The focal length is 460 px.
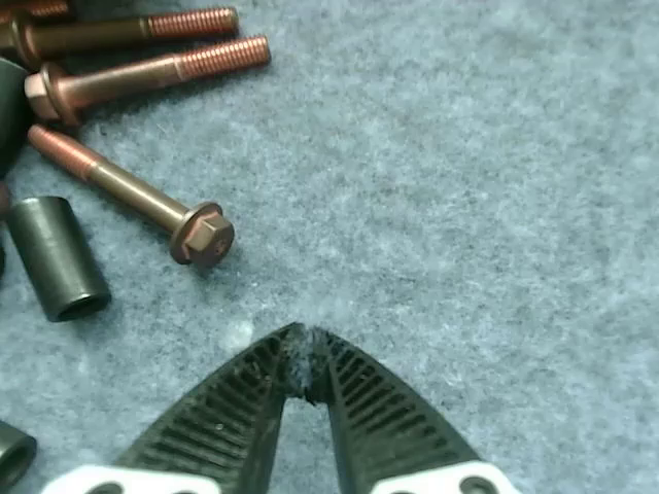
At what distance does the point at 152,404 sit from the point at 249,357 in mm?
48

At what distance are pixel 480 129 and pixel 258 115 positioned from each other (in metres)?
0.070

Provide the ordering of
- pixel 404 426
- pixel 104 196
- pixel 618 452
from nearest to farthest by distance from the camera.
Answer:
pixel 404 426 → pixel 618 452 → pixel 104 196

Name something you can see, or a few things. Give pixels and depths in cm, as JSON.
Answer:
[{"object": "flanged bolt", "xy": [135, 189], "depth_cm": 13.8}]

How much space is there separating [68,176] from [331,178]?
85mm

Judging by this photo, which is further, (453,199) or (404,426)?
(453,199)

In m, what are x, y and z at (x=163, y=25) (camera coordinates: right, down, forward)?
(-0.057, -0.071, 0.149)

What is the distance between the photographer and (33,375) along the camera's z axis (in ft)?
0.463

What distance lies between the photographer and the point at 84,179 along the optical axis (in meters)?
0.143

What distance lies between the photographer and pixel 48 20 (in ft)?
0.514

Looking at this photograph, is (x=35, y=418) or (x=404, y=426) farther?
(x=35, y=418)

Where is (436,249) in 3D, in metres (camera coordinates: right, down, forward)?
(0.029, 0.001, 0.140)

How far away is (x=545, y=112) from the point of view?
0.145 metres

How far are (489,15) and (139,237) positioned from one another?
13.2 centimetres

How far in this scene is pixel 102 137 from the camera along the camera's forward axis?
0.152 m

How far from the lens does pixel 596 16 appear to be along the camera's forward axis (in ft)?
0.488

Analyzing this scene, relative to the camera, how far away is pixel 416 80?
0.148m

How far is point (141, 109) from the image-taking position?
153 mm
